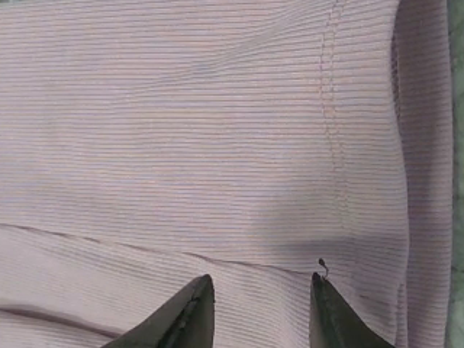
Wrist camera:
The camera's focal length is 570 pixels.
The ribbed pink cloth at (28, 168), relative to the gripper: left side or right side? Answer: Left.
What is the forward (approach-axis) distance from the jaw tips to the ribbed pink cloth in cm? Roughly is fine. Answer: About 6 centimetres.
